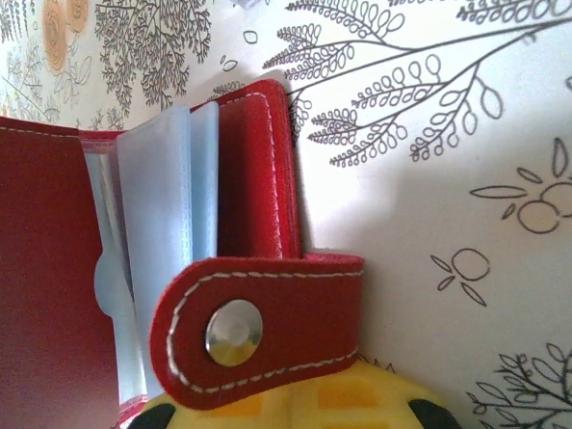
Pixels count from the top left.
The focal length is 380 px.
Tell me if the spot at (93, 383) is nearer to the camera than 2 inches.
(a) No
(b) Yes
(a)
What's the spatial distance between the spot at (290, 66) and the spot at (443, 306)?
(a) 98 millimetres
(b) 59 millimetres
(b)
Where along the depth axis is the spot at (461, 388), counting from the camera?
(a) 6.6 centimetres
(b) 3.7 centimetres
(a)
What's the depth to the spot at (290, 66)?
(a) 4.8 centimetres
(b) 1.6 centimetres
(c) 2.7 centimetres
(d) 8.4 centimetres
(d)
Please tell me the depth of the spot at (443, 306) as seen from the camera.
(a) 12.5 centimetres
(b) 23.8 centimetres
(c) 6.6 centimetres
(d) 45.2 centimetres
(c)
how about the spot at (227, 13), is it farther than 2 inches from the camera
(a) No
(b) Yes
(b)
